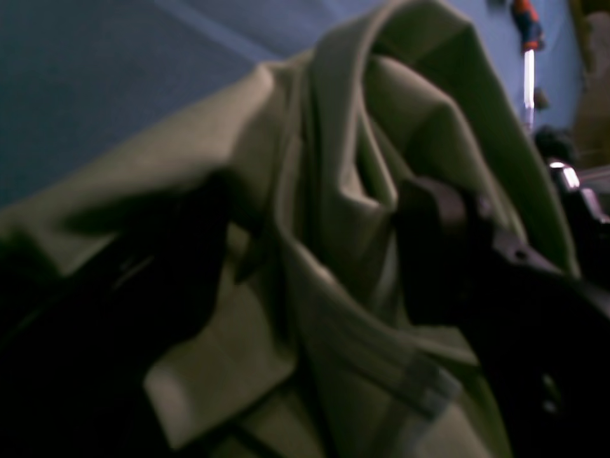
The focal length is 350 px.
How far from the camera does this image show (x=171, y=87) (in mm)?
129

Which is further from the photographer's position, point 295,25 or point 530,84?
point 530,84

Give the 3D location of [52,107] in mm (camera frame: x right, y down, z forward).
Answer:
(-73, -35, 104)

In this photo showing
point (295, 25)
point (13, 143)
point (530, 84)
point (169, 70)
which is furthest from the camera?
point (530, 84)

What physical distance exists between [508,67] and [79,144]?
0.46 meters

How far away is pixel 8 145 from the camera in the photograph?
96mm

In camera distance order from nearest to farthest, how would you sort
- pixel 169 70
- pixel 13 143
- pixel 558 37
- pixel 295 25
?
pixel 13 143 → pixel 169 70 → pixel 295 25 → pixel 558 37

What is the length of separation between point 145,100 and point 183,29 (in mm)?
36

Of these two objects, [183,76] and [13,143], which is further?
[183,76]

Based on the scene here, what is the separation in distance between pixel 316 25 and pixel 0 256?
0.17 meters

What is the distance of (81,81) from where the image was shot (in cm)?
11.0

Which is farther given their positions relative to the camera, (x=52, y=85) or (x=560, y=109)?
(x=560, y=109)

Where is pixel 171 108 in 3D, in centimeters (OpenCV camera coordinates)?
(-4.8, -4.3, 12.7)

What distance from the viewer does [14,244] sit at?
0.08 metres

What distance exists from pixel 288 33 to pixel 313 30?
0.063 feet

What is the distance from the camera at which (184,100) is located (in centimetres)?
13.1

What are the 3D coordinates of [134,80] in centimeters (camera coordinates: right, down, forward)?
(-5.8, -5.0, 12.0)

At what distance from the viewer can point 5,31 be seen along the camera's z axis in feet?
0.33

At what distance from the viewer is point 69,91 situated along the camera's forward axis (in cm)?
10.8

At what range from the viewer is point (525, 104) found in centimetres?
42.8

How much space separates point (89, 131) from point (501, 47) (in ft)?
1.46

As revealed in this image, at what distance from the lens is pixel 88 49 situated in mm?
113

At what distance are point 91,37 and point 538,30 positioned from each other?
576mm
